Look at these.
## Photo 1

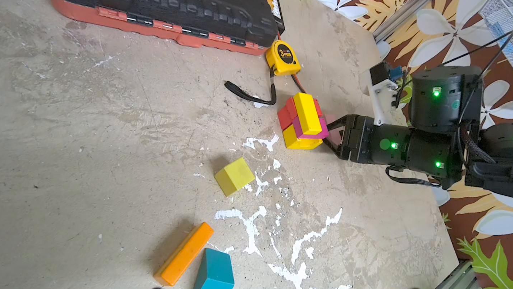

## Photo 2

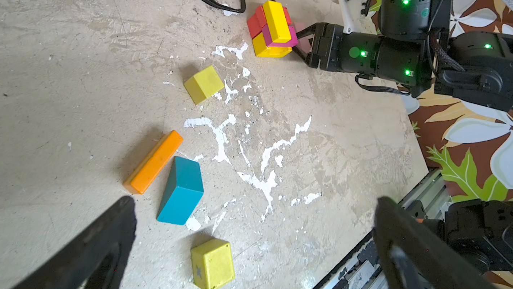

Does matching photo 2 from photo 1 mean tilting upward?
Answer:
no
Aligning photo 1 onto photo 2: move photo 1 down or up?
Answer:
up
